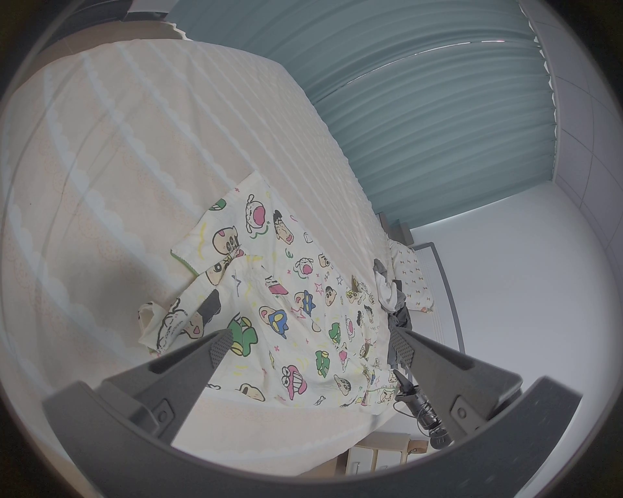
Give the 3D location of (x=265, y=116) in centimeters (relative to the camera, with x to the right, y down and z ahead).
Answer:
(-11.7, -34.7, 35.9)

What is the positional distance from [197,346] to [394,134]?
159.7 centimetres

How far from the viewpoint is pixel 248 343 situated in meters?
0.161

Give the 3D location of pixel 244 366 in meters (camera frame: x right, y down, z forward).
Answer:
(-0.072, 0.127, 0.153)

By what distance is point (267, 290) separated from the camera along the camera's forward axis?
0.216 metres

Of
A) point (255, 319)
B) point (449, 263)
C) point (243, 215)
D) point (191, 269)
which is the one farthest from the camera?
point (449, 263)

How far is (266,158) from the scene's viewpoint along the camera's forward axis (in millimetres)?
315

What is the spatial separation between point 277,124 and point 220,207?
36.5 cm

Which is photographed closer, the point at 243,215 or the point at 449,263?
the point at 243,215

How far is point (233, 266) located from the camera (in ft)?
0.601

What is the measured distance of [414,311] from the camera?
1.272 metres

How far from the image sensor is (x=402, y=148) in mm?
1177

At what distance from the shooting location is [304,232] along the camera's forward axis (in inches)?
13.38

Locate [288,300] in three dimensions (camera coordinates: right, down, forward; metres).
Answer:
(-0.033, 0.079, 0.251)

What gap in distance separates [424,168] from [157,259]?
1.801 metres

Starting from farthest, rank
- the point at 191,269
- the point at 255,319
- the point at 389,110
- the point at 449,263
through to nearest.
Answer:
the point at 449,263 > the point at 389,110 > the point at 255,319 > the point at 191,269

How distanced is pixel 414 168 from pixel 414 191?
0.257 metres

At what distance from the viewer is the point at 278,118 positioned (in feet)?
1.352

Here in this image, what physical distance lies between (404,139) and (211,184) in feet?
5.004

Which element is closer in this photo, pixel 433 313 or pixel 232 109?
pixel 232 109

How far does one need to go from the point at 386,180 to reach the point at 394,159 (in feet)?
0.709

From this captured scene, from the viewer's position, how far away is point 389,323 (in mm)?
758

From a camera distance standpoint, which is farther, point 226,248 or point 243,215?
point 243,215
